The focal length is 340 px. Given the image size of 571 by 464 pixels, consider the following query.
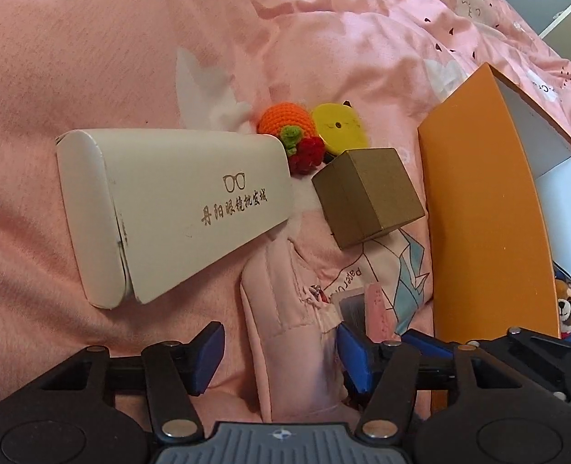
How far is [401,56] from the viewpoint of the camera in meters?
0.323

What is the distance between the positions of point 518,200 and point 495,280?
0.059 m

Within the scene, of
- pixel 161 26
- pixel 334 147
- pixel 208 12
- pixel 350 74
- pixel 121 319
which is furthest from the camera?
pixel 350 74

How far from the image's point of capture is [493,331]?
0.645ft

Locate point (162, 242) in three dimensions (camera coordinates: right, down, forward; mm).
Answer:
(-40, 3, 105)

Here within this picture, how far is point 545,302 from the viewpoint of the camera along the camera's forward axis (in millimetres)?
161

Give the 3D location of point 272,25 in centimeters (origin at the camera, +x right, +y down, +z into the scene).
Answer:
(-1.3, -20.5, 29.3)

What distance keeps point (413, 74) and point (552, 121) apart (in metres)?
0.178

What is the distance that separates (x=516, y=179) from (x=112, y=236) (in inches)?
9.89

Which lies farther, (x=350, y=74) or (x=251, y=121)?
(x=350, y=74)

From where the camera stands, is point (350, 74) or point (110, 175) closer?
point (110, 175)

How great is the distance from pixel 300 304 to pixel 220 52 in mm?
178

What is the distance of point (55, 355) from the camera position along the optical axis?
8.3 centimetres

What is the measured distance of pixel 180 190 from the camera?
0.118 m

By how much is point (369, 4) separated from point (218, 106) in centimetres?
33.1

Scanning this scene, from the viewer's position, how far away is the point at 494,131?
235 mm

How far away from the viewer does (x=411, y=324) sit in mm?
262

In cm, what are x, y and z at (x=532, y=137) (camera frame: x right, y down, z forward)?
(29.7, -11.8, 32.0)

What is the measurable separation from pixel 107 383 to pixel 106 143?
0.068m

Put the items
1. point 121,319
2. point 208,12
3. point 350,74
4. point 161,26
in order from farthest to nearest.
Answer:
point 350,74, point 208,12, point 161,26, point 121,319

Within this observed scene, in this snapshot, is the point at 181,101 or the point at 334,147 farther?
the point at 334,147

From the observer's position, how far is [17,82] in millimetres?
77

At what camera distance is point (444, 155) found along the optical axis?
29.7cm
